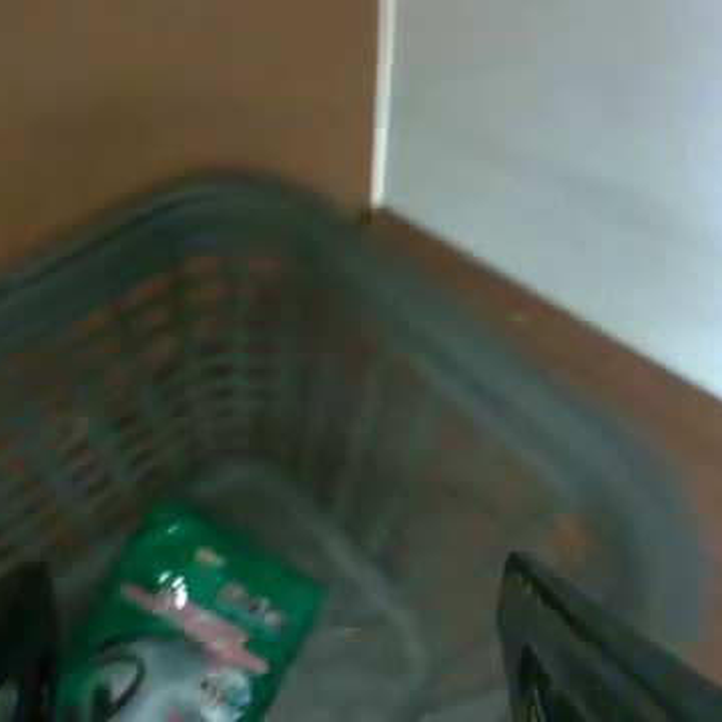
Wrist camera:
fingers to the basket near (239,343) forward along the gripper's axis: 330 mm
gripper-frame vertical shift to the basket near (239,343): down by 111 mm
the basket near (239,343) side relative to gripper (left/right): left
